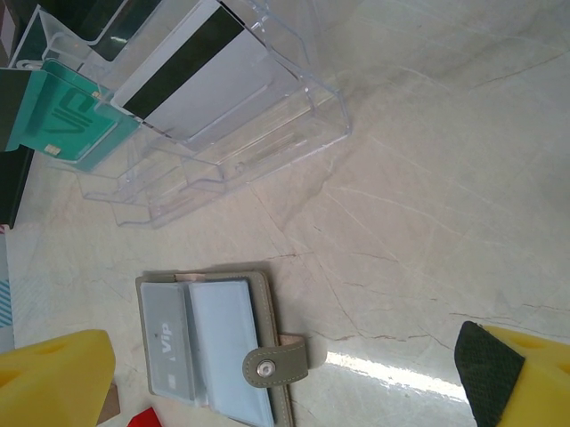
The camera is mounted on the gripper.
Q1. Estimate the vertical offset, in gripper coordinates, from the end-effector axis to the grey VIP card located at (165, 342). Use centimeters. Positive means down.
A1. +14.3

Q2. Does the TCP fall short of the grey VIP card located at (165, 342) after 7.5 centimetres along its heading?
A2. Yes

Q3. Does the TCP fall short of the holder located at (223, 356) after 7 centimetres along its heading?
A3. Yes

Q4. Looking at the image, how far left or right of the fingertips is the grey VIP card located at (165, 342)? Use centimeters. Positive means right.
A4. -9.5

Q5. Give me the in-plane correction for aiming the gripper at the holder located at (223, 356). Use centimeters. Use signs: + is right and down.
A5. [-4.2, +12.0]

